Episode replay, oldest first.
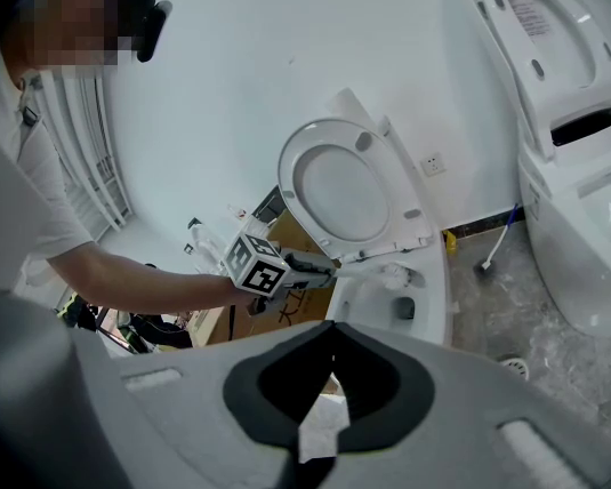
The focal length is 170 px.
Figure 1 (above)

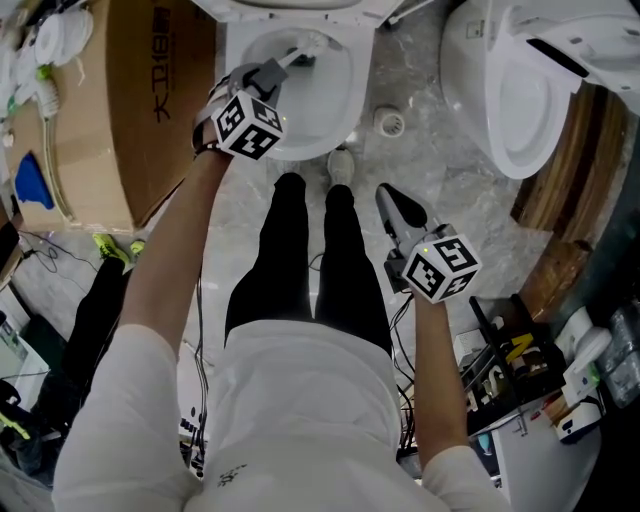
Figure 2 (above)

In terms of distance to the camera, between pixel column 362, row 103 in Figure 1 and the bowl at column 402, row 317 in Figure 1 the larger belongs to the bowl at column 402, row 317 in Figure 1.
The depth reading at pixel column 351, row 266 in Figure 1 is 60 cm.
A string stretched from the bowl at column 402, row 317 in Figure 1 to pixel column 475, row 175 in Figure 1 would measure 62 cm.
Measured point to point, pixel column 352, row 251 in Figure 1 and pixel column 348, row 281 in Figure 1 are 10 cm apart.
